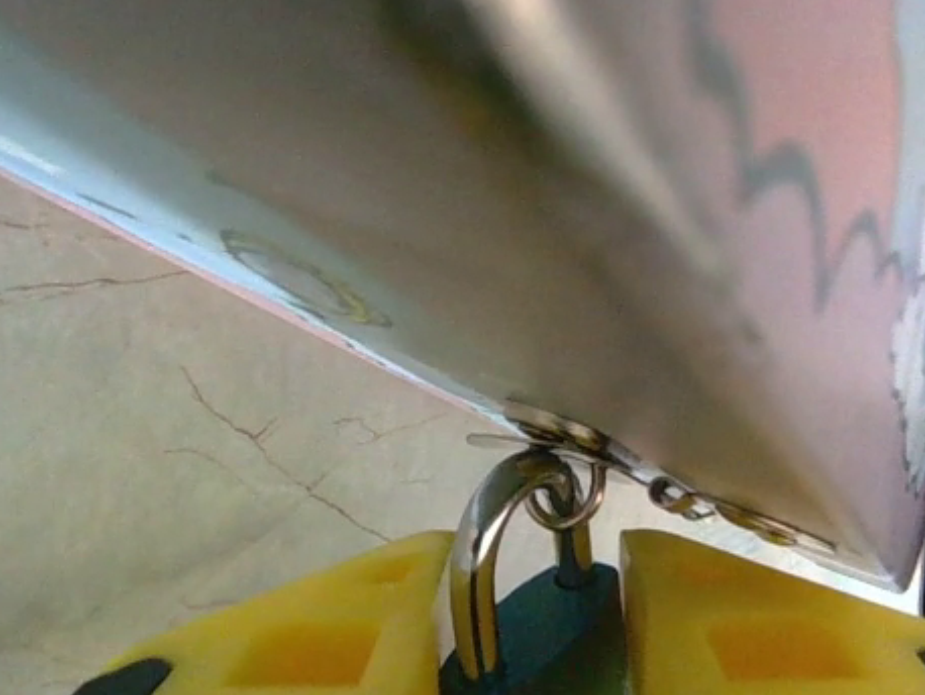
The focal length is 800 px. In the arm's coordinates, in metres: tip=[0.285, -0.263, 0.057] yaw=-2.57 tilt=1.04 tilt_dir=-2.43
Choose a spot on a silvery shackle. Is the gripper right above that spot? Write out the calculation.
Silvery shackle: at (483, 560)
Where the gripper would land: (538, 569)
Error right in the picture: about -0.013 m
Error up in the picture: about 0.012 m
Picture right, in the arm's axes = (cos(yaw), sin(yaw)) = (cos(-2.57), sin(-2.57)) = (-0.841, -0.541)
Picture up, in the arm's axes = (-sin(yaw), cos(yaw)) = (0.541, -0.841)
Move = error right * picture right + error up * picture up = -0.013 * (-0.841, -0.541) + 0.012 * (0.541, -0.841) = (0.017, -0.003) m
Target = tip + move = (0.285, -0.263) + (0.017, -0.003) = (0.302, -0.266) m
Length of the move = sqrt(0.017^2 + (-0.003)^2) = 0.017 m
Lined up (within 0.02 m)? 0.017 < 0.02, so yes
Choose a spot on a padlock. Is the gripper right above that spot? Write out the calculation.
Padlock: at (548, 655)
Where the gripper would land: (538, 569)
Error right in the picture: about -0.013 m
Error up in the picture: about 0.002 m
Picture right, in the arm's axes = (cos(yaw), sin(yaw)) = (cos(-2.57), sin(-2.57)) = (-0.841, -0.541)
Picture up, in the arm's axes = (-sin(yaw), cos(yaw)) = (0.541, -0.841)
Move = error right * picture right + error up * picture up = -0.013 * (-0.841, -0.541) + 0.002 * (0.541, -0.841) = (0.012, 0.005) m
Target = tip + move = (0.285, -0.263) + (0.012, 0.005) = (0.297, -0.258) m
Length of the move = sqrt(0.012^2 + 0.005^2) = 0.013 m
Lined up (within 0.02 m)? 0.013 < 0.02, so yes
